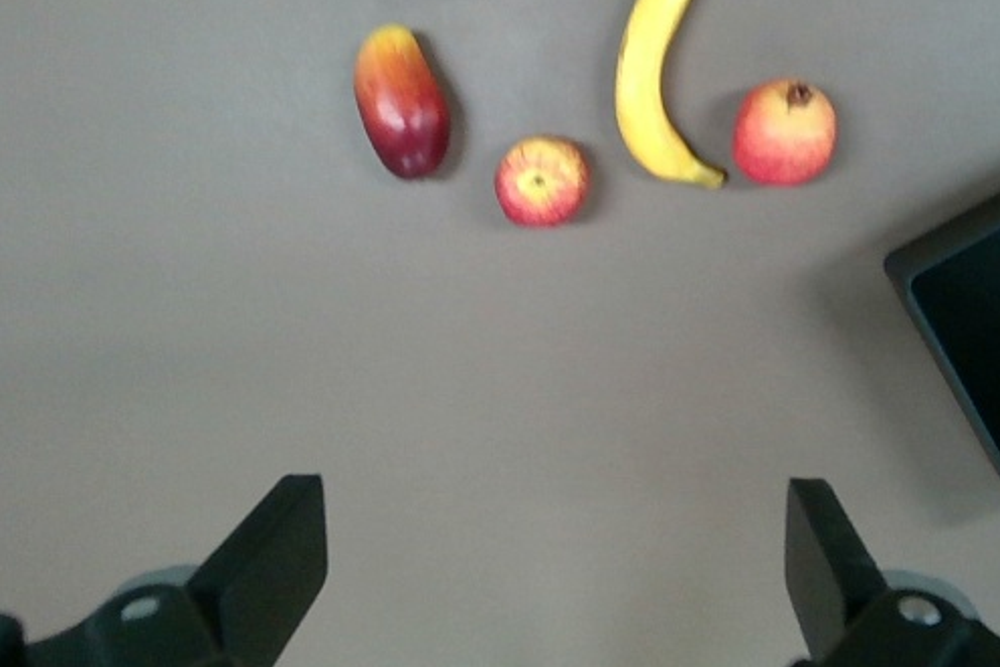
[INFO] Wrist image vertical direction from the gripper's centerline for the apple at (784, 132): up
[INFO] remaining stroke from the gripper tips to the apple at (784, 132) (mm): 400
[INFO] the apple at (784, 132) side relative to gripper (left/right): right
